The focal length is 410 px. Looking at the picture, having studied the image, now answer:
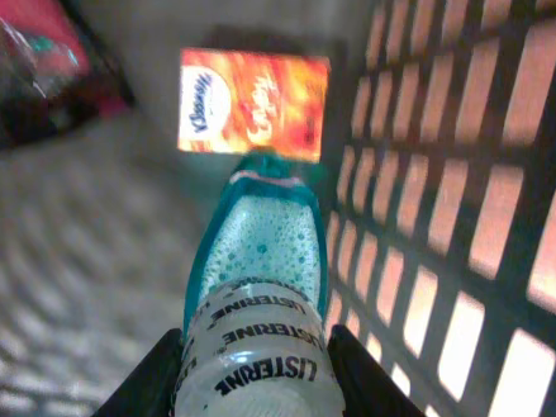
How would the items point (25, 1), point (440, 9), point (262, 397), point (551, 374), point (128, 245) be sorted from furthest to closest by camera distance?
point (128, 245) → point (25, 1) → point (440, 9) → point (551, 374) → point (262, 397)

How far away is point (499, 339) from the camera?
4.13 inches

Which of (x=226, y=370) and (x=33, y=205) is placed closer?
(x=226, y=370)

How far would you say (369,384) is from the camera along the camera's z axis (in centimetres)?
6.8

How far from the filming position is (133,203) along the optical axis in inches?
9.32

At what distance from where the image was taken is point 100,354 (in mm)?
251

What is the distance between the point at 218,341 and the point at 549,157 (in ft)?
0.28

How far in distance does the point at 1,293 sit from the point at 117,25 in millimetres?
170

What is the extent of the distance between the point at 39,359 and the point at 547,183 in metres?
0.28

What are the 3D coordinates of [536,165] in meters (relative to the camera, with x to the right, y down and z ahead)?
(0.063, -0.011, 0.102)

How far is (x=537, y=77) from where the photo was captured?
10.5cm

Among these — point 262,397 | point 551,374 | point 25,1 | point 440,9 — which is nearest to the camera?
point 262,397

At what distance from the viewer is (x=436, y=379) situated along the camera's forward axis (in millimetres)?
127

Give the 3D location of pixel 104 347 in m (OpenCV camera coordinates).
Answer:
(-0.108, 0.086, 0.250)

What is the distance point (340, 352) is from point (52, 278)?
21.6cm

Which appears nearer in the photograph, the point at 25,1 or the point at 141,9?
the point at 25,1

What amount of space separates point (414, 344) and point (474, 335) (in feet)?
0.10

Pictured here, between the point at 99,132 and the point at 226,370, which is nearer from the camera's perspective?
the point at 226,370

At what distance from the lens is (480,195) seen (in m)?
0.12

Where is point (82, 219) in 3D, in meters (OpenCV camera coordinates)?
(-0.114, 0.007, 0.235)

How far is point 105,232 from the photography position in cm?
23.8

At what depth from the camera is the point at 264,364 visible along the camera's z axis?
2.74 inches

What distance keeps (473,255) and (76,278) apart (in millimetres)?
216
